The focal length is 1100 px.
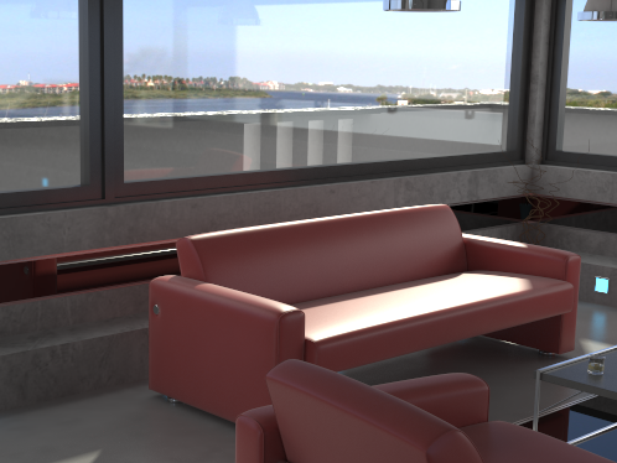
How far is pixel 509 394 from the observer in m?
6.22

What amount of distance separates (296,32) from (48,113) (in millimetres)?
1995

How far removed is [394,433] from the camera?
3.03 meters

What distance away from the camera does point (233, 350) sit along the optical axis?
5369mm

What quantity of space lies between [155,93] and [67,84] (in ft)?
2.06

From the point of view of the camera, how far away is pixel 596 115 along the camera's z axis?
9.08 meters

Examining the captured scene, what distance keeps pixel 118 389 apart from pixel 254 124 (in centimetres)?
211

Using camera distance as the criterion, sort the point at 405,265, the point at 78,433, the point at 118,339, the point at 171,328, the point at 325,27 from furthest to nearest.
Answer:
1. the point at 325,27
2. the point at 405,265
3. the point at 118,339
4. the point at 171,328
5. the point at 78,433

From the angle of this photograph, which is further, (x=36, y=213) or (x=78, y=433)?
(x=36, y=213)

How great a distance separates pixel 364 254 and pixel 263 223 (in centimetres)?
87

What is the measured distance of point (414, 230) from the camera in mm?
7019

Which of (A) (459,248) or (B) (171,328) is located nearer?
(B) (171,328)

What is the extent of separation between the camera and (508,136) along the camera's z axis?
9275 millimetres

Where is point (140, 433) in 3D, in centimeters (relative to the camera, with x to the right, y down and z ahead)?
(-83, 100, 536)

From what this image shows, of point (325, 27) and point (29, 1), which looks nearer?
point (29, 1)

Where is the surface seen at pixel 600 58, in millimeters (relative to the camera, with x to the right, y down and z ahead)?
(2319, -1376, 9003)

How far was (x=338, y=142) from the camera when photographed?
7.84 meters

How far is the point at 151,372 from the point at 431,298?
5.26 ft

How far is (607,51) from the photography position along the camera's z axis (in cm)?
896

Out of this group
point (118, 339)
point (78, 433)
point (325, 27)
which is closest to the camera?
point (78, 433)

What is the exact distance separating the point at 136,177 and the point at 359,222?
138 cm

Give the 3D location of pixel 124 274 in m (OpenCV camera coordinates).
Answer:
(-1.09, 0.25, 6.46)

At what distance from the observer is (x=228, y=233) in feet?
19.8
